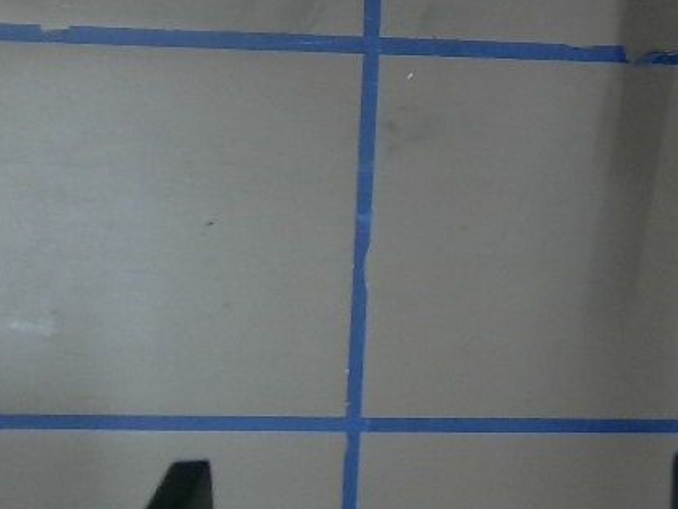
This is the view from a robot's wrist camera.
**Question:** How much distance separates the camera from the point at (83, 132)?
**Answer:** 450 mm

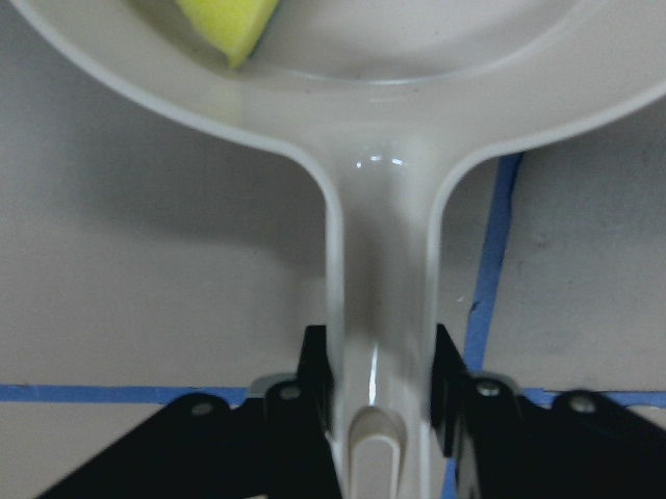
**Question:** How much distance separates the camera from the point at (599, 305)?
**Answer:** 215 mm

